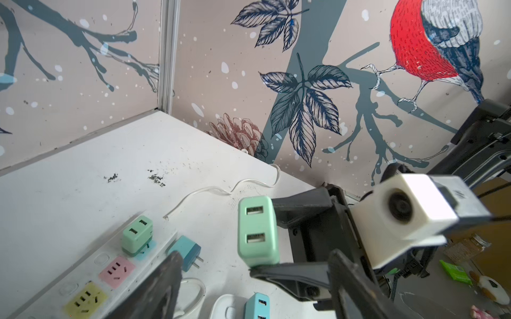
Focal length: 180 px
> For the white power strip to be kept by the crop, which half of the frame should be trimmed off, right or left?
right
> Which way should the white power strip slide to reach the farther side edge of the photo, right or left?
right
